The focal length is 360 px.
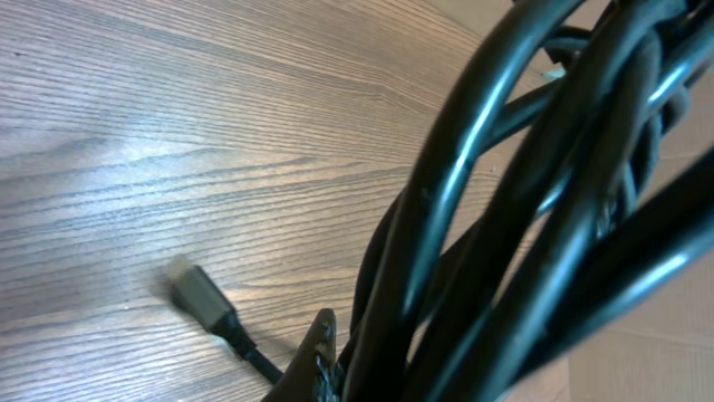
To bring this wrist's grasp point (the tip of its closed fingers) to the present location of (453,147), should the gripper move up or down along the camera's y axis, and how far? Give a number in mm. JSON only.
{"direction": "up", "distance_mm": 43}

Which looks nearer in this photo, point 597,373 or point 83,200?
point 83,200

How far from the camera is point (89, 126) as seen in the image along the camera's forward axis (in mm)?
253

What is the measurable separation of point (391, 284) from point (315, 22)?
40.1 cm

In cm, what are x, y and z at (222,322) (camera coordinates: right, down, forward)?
(-11.5, 10.2, 30.6)

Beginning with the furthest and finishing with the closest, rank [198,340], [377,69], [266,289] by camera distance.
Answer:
[377,69] > [266,289] > [198,340]

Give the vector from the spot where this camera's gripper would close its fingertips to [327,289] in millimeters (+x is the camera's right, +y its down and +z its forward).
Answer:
(-32, 61, 295)

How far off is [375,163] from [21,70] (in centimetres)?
32.7

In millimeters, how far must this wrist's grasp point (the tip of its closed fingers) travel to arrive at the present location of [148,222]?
241

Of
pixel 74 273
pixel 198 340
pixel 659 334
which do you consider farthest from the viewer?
pixel 659 334

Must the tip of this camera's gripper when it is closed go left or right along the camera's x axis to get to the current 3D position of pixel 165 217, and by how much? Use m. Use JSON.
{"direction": "left", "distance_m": 0.151}

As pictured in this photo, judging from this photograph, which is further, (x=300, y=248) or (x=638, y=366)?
(x=638, y=366)

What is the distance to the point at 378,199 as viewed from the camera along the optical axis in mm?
452

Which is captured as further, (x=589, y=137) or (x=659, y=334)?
(x=659, y=334)

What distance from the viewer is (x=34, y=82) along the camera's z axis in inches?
9.22

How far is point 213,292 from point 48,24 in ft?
0.729

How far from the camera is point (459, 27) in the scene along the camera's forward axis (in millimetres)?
615

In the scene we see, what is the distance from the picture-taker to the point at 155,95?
0.932 ft

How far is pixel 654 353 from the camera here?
77.0 centimetres

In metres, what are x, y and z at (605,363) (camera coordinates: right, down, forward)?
(0.575, 0.376, 0.834)

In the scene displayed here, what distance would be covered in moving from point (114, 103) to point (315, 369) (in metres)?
0.283

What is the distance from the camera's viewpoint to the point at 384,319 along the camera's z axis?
6.4 cm

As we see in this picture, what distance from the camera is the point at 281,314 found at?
1.147 feet

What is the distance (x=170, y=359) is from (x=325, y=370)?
10.57 inches

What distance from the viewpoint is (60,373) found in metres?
0.235

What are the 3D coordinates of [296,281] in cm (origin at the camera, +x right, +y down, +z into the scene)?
(-6.2, 8.0, 36.4)

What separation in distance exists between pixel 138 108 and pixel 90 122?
0.110 ft
